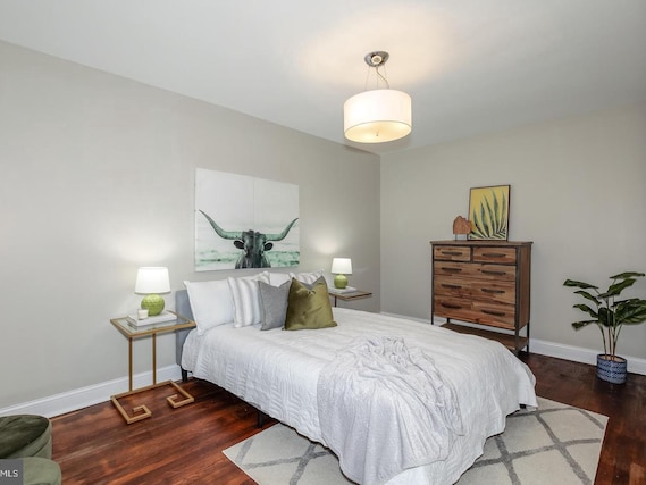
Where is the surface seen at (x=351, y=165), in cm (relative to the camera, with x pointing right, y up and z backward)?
(40, 111, -493)

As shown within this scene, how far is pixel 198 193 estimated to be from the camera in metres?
3.25

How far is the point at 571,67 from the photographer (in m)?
2.77

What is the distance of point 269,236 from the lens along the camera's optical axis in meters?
3.84

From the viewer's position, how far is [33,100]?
2.37 meters

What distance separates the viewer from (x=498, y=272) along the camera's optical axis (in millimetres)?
3788

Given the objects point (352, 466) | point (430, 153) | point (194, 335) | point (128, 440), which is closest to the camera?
point (352, 466)

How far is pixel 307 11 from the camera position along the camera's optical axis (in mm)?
2043

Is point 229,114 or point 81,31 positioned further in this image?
point 229,114

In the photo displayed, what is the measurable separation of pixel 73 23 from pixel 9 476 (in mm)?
2466

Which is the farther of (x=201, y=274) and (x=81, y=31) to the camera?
(x=201, y=274)

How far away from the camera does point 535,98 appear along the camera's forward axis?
3.32m

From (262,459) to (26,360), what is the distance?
1850 millimetres

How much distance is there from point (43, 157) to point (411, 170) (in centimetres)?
432

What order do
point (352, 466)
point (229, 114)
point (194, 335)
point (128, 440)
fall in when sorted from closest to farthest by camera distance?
point (352, 466) < point (128, 440) < point (194, 335) < point (229, 114)

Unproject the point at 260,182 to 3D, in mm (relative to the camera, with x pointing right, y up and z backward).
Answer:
(-699, 668, -3757)

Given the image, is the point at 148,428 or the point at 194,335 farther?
the point at 194,335

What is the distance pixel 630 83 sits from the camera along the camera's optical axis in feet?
10.1

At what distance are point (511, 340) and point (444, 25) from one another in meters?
3.35

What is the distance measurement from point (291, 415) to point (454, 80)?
287 centimetres

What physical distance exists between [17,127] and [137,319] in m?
1.61

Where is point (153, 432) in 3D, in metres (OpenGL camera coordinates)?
(-1.15, -1.29, -2.27)

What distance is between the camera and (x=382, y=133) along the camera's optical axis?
2.71 meters
